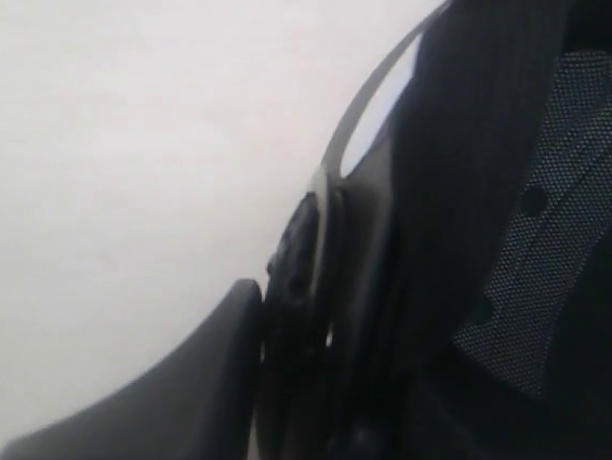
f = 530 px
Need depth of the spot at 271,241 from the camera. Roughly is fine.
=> about 35 cm
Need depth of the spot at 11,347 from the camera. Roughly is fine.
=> about 34 cm
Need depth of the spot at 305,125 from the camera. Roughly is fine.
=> about 35 cm
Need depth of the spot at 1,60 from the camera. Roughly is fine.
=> about 35 cm
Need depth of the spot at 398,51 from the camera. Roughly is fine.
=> about 35 cm
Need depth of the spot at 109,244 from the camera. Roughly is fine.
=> about 35 cm
